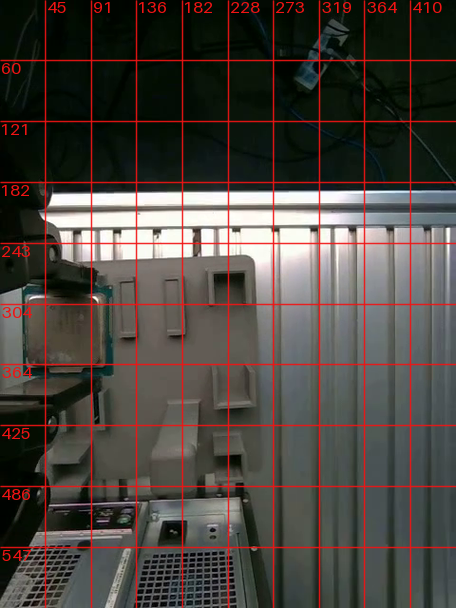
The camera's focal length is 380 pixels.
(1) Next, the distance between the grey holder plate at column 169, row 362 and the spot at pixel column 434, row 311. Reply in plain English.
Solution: Around 11.0 inches.
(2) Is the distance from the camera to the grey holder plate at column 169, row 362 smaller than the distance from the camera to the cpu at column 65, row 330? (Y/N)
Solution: N
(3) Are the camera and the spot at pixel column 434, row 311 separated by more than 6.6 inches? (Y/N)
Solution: Y
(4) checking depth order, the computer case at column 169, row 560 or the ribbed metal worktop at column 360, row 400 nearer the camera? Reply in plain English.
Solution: The computer case is in front.
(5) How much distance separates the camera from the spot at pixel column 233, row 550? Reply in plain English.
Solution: That's 12.6 inches.
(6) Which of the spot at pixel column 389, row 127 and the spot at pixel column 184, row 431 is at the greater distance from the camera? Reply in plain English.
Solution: The spot at pixel column 389, row 127, I'd say.
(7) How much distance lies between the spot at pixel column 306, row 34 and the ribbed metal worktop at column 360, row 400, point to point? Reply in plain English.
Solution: About 48.9 inches, straight-line.
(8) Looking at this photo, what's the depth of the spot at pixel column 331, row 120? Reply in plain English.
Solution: Depth: 48.0 inches.
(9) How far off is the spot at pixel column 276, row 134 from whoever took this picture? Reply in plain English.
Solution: Around 47.7 inches.
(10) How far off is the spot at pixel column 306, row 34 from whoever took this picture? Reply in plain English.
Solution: Approximately 46.3 inches.
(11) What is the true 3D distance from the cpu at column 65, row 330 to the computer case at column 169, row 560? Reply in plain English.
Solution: Roughly 10.3 inches.
